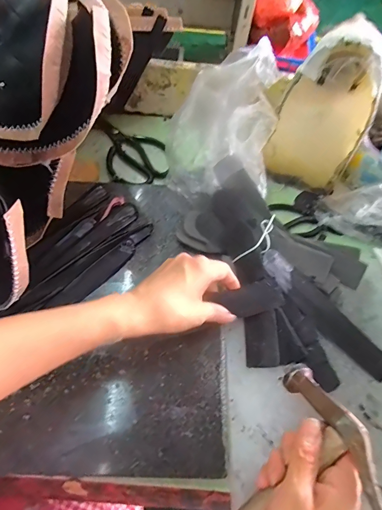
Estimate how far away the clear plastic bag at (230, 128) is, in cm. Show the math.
Edges: (266, 38), (186, 197)
Physical size ≈ 21.2 cm
Apparent size = √((266 − 186)² + (197 − 38)²) = 178 px
Focal length ≈ 340 px
Distance = focal length × physical size ÷ apparent size = 340 × 21.2 ÷ 178 = 40.5 cm
